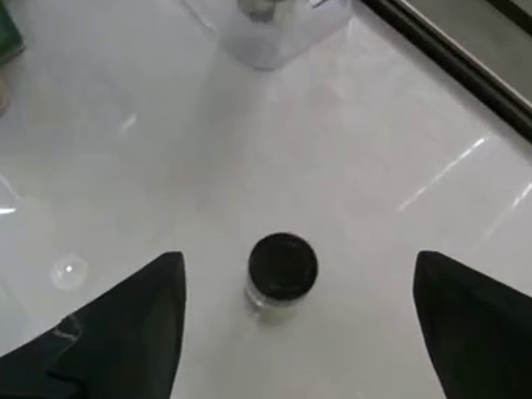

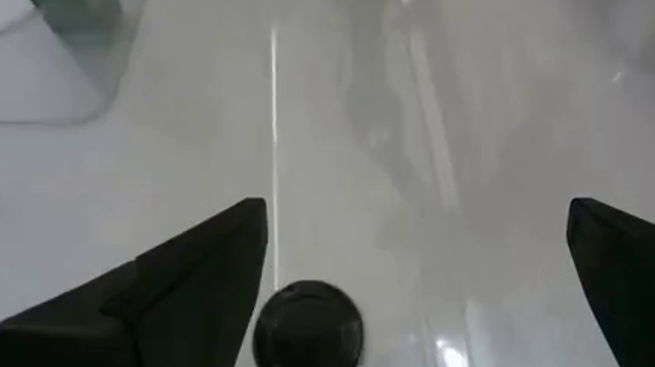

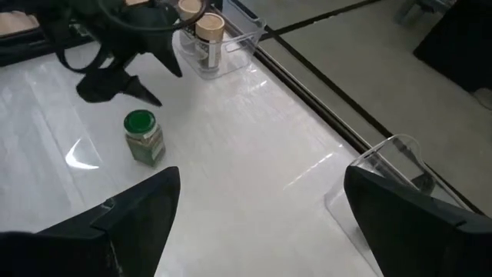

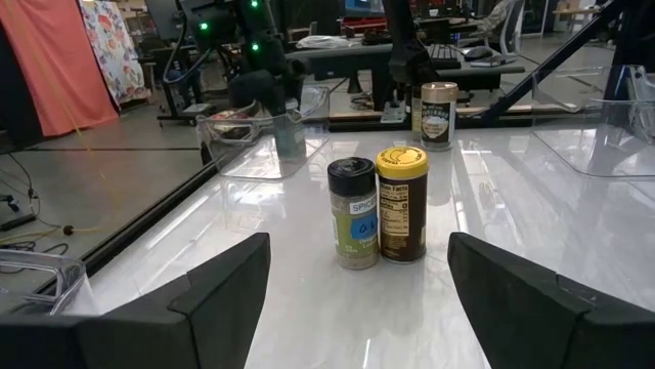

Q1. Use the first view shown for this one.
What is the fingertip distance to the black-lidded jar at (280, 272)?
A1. 21.3 cm from the fingertips.

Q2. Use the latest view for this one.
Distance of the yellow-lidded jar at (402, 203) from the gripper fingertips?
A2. Around 20.6 cm to the yellow-lidded jar at (402, 203).

